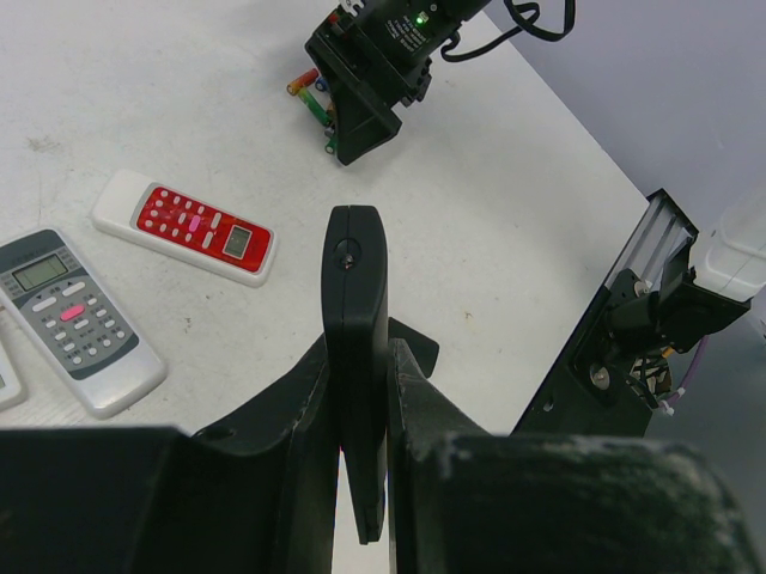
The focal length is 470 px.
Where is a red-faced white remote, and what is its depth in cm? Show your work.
Pixel: (139, 209)
Edge pixels: (102, 195), (272, 259)
Size in pixels = √((272 − 102)² + (259 − 195)²) = 182 px
Real size ≈ 13.1 cm
Distance from the camera = focal length × real size ÷ size in pixels = 470 × 13.1 ÷ 182 = 33.8 cm
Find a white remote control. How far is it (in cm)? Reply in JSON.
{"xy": [52, 293], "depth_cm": 30.4}
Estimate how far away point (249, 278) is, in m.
0.37
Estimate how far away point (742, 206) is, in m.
0.39
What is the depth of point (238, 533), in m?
0.05
